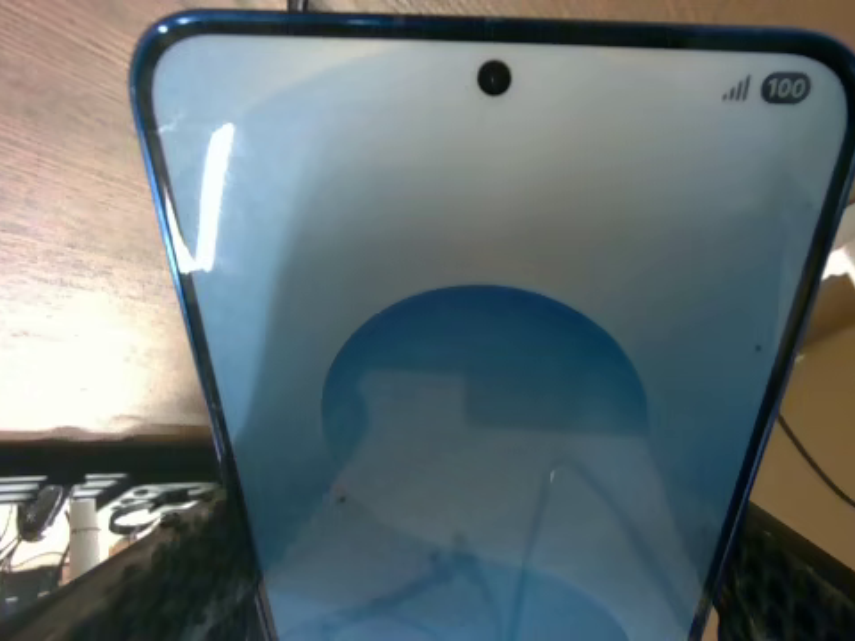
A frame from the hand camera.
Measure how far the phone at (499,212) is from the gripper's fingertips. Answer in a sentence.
The separation between the fingertips and the phone at (499,212) measures 55 millimetres.
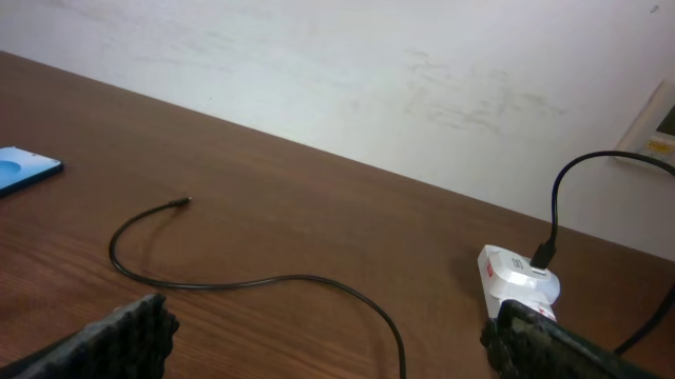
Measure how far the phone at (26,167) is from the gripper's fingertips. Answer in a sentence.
The separation between the fingertips and the phone at (26,167) measures 446 millimetres.
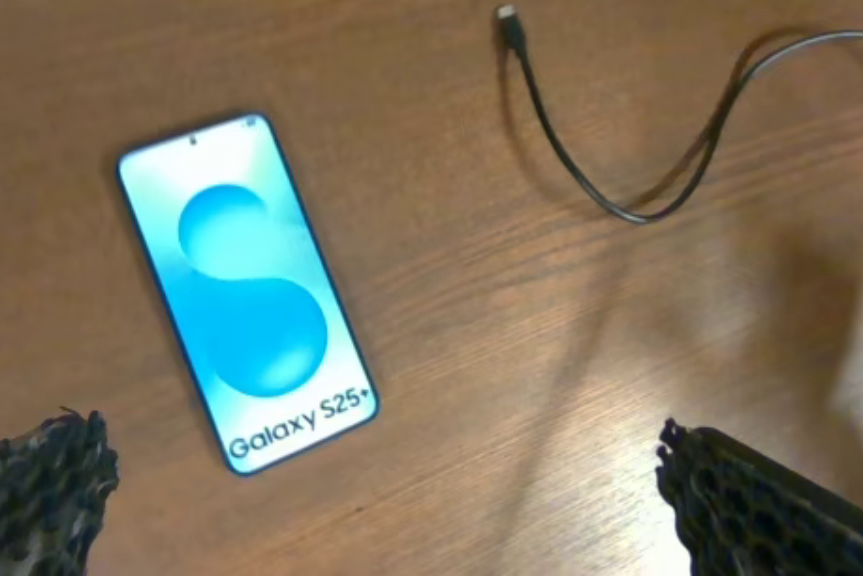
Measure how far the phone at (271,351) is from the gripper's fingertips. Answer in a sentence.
The separation between the fingertips and the phone at (271,351) measures 199 millimetres.
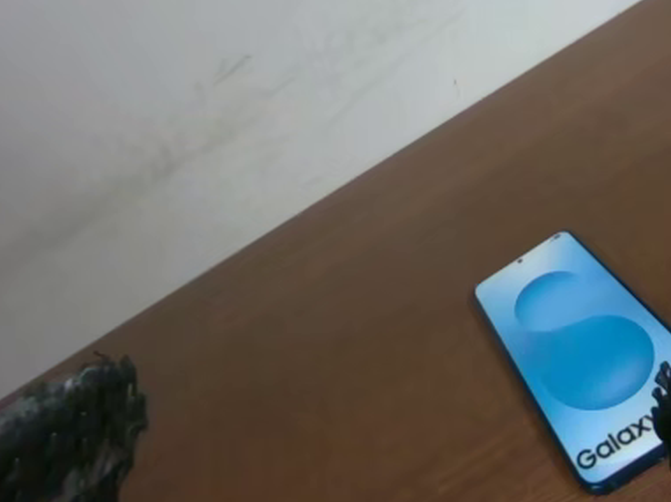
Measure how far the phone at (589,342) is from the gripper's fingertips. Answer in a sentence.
The separation between the fingertips and the phone at (589,342) measures 224 millimetres.
